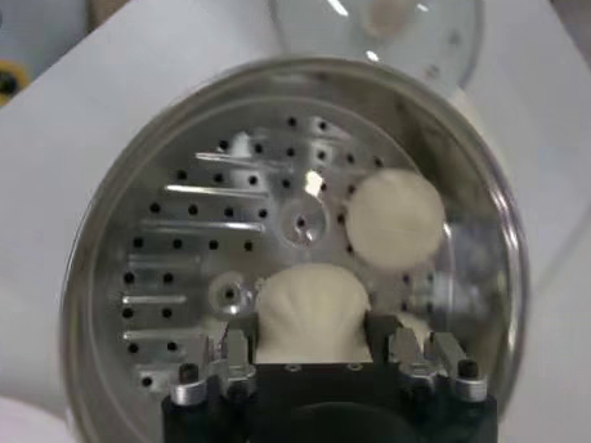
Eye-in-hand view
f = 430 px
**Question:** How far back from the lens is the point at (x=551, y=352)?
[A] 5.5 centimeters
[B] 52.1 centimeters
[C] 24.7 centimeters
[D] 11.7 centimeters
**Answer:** [B]

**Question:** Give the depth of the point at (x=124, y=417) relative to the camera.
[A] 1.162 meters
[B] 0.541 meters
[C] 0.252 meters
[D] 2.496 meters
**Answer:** [C]

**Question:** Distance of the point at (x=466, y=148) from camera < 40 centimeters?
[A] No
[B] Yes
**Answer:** [B]

